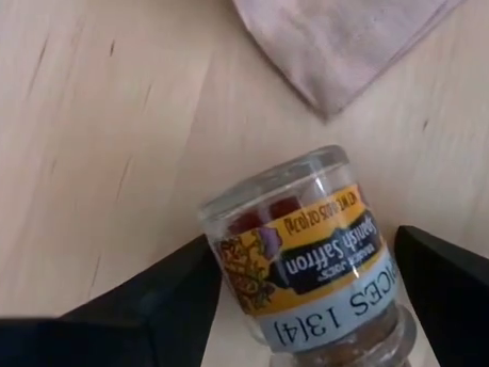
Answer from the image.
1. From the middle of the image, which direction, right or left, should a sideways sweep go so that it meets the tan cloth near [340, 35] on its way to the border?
right
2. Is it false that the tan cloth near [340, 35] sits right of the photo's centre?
no
